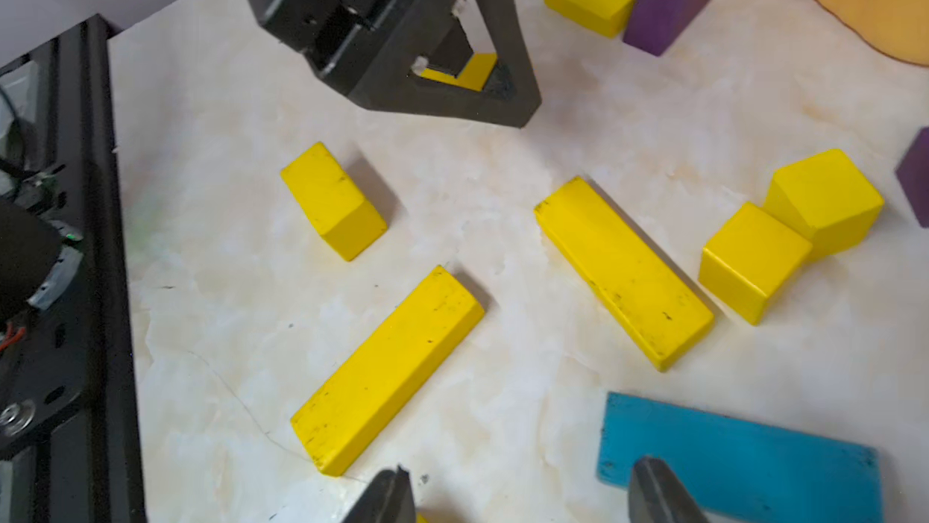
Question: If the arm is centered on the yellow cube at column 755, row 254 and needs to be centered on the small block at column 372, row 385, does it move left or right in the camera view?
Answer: Left.

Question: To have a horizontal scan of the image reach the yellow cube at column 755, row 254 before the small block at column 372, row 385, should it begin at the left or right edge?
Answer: Right.

